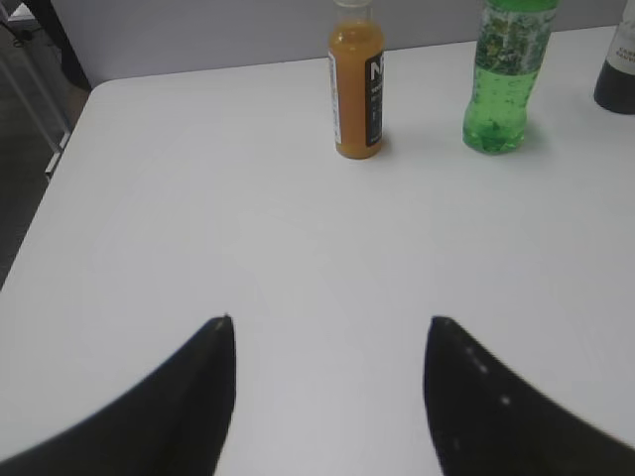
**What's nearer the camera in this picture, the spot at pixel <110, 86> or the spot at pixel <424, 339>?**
The spot at pixel <424, 339>.

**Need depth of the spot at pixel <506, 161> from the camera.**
Roughly 18.4 inches.

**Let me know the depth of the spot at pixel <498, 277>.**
Roughly 14.8 inches.

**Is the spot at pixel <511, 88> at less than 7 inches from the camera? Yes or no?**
No.

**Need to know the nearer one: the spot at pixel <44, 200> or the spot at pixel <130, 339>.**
The spot at pixel <130, 339>.

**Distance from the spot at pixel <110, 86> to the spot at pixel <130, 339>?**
Roughly 14.3 inches.

